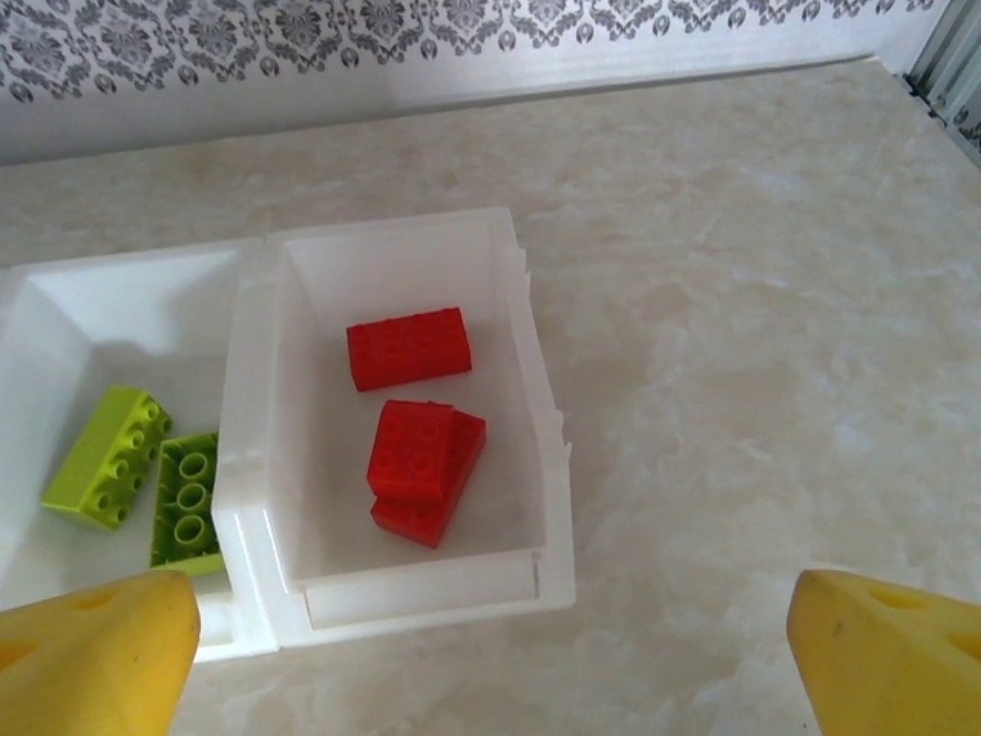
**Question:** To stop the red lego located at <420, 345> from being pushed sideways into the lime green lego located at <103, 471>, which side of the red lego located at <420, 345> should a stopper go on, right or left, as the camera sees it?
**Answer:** left

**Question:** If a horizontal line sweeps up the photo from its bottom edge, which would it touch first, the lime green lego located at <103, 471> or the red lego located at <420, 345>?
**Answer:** the lime green lego

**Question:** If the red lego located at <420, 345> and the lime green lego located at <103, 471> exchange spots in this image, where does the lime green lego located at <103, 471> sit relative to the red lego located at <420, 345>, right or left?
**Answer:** right

